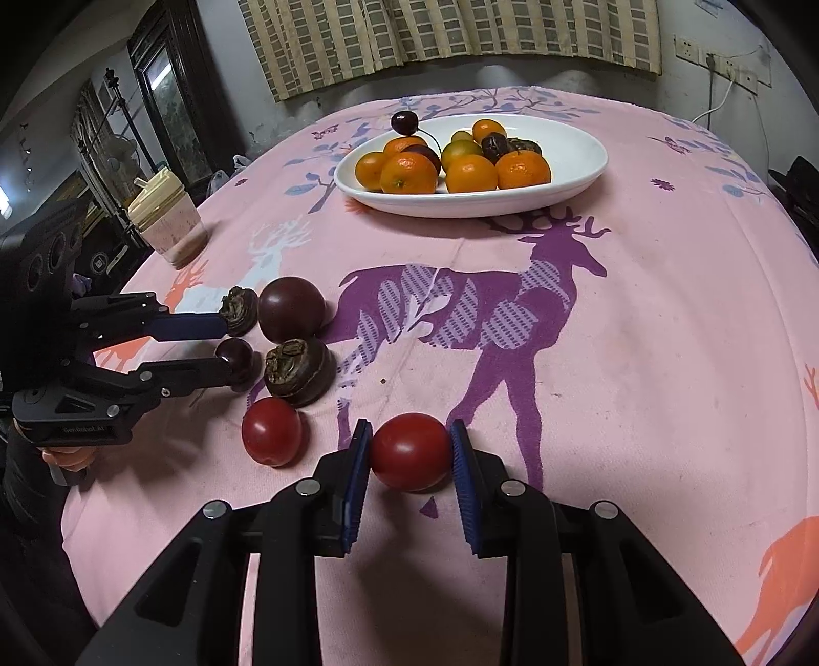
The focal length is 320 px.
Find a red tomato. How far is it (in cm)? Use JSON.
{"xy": [410, 454], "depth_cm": 10.3}
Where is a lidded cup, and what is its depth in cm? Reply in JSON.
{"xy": [167, 221], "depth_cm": 26.6}
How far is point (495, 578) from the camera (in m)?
0.088
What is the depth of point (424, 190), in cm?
20.9
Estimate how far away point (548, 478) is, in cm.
10.7
